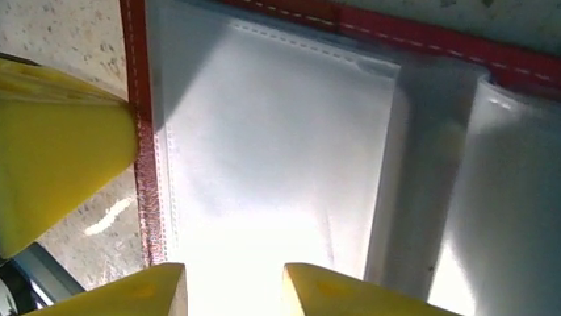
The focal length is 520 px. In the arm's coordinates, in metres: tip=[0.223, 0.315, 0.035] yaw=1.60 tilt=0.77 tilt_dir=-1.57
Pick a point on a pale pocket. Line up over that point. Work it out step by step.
Pale pocket: at (264, 159)
Spot straight below the gripper: (309, 228)
Offset right in the image ≈ -0.013 m
Offset up in the image ≈ 0.012 m
Image right, in the arm's axes = (cos(yaw), sin(yaw)) = (cos(1.60), sin(1.60)) = (-0.029, 1.000)
Image up, in the arm's axes = (-sin(yaw), cos(yaw)) = (-1.000, -0.029)
Move = offset right × image right + offset up × image up = -0.013 × (-0.029, 1.000) + 0.012 × (-1.000, -0.029) = (-0.012, -0.013) m
New position = tip + move = (0.223, 0.315) + (-0.012, -0.013) = (0.211, 0.302) m
Distance to move = √((-0.012)² + (-0.013)²) = 0.018 m
Already lined up (within 0.02 m)? 0.018 < 0.02, so yes
